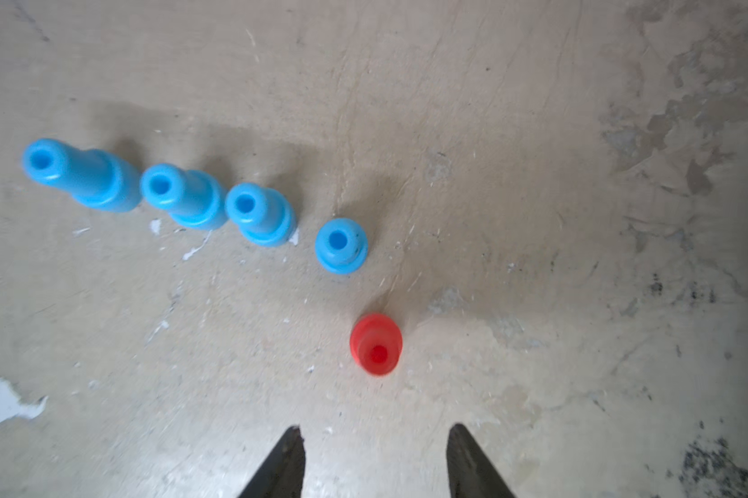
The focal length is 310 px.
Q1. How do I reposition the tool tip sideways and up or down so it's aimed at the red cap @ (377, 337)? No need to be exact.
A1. Right 1 mm / up 7 mm.

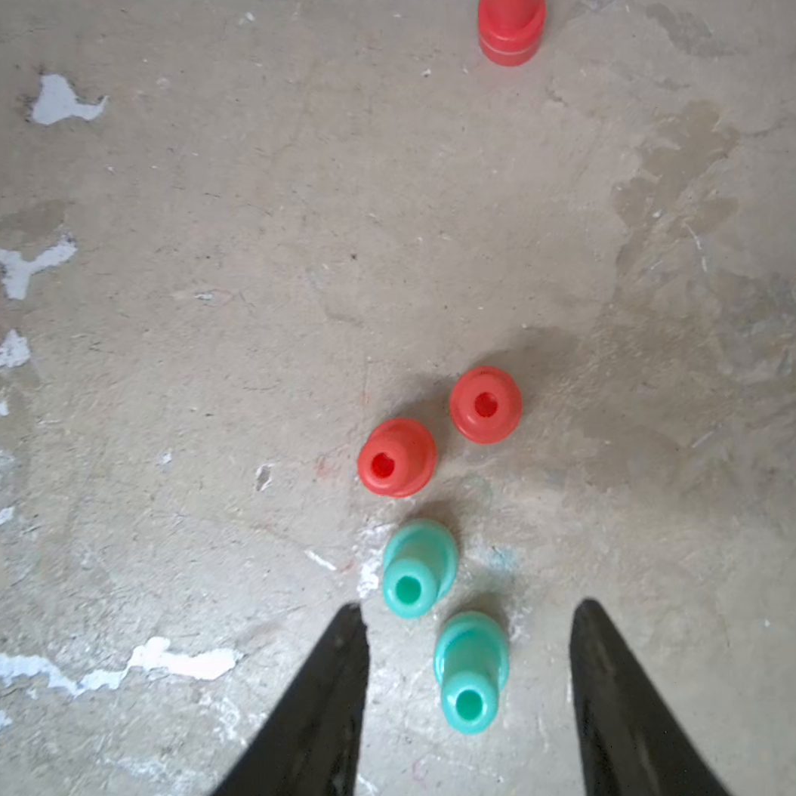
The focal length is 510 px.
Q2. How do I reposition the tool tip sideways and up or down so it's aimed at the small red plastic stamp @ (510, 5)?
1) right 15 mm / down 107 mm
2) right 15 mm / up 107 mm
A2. 2

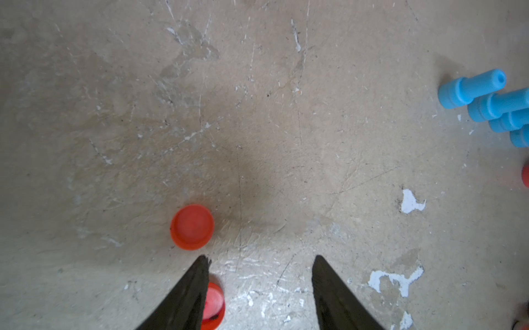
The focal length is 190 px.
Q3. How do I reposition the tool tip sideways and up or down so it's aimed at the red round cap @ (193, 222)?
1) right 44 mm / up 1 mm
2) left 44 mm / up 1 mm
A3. 2

